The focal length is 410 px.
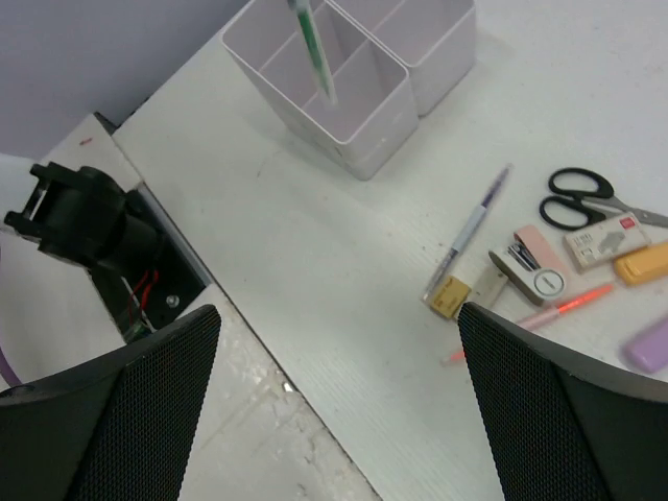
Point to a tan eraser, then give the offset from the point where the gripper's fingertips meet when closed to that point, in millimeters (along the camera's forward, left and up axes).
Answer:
[451,296], offset (198, -94, -16)

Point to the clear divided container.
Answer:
[344, 94]

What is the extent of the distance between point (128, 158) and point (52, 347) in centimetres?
26.6

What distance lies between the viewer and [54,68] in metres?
0.554

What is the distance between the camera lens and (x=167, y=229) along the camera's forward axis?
0.495 m

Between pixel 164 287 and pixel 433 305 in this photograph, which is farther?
pixel 164 287

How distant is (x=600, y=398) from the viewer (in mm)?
69

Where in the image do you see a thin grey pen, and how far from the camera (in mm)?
(470, 228), 369 mm

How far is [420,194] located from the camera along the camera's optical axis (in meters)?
0.405

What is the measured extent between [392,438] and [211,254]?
27.5 cm

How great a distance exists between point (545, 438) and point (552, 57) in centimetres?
43.6

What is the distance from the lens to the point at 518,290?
34.3 cm

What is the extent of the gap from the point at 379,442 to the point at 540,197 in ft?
0.832

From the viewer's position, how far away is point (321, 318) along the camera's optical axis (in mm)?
392

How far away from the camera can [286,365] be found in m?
0.387

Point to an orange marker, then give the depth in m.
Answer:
[642, 261], 0.306 m

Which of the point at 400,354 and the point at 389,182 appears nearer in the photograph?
the point at 400,354

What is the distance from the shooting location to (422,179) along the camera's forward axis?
0.410 meters

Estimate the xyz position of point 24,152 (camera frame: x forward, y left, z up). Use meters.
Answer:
(0.596, 0.467, 0.153)

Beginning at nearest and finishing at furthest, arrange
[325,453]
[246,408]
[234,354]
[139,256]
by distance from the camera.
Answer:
[325,453] → [246,408] → [234,354] → [139,256]

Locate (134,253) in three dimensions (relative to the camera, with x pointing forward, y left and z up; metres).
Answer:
(0.438, 0.224, 0.004)

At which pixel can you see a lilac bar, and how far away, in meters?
(651,346), 0.286 meters
